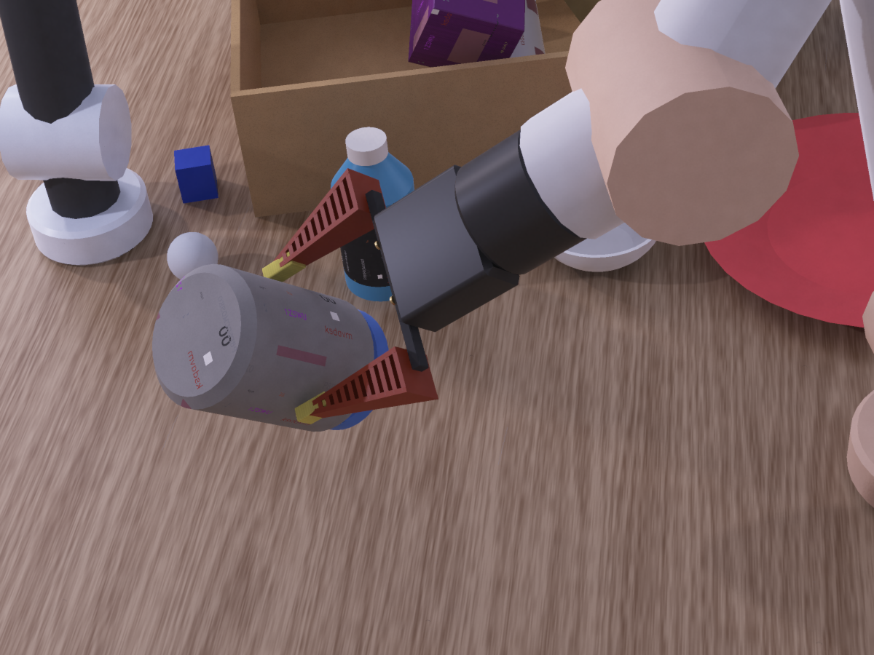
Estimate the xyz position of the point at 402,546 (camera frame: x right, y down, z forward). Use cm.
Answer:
(-2.3, 14.4, 105.3)

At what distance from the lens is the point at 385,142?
1163 millimetres

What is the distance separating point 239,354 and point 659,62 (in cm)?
27.1

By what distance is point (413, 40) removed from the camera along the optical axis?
1.274 m

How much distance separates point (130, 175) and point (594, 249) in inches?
15.30

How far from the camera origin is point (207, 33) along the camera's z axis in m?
1.538

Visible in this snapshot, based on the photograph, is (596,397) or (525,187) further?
(596,397)

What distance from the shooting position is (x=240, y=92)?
124.5 centimetres

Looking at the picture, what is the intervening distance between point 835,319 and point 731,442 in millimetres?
129

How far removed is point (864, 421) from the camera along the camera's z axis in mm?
1053

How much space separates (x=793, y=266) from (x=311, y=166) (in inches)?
15.32

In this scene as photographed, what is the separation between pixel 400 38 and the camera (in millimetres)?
1497

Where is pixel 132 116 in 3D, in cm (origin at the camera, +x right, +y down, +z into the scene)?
(-27.4, -19.0, 144.5)

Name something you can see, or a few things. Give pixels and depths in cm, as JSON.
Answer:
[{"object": "block", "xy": [196, 174], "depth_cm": 132.7}, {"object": "ball", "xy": [191, 253], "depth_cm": 124.0}]

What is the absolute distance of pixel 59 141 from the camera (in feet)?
4.017

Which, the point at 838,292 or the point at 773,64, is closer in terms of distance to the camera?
the point at 773,64

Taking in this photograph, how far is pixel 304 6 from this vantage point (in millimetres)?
1527

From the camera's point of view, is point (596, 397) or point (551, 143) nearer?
point (551, 143)
